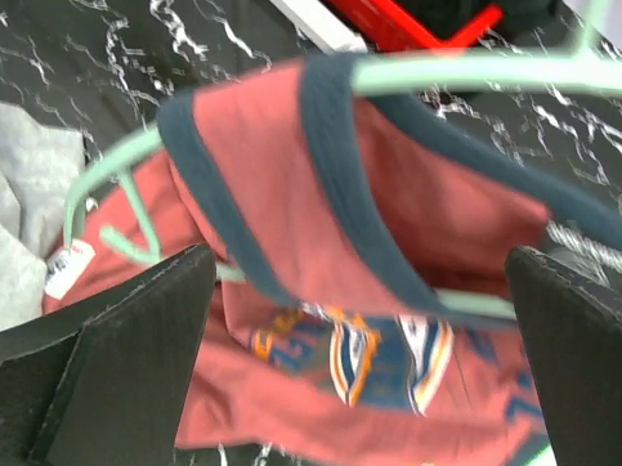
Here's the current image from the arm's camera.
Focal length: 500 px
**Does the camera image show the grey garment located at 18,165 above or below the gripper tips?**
above

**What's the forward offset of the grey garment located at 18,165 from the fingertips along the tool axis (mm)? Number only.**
201

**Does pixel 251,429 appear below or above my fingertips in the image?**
below

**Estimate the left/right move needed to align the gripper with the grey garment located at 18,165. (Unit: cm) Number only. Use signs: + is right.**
-29.1

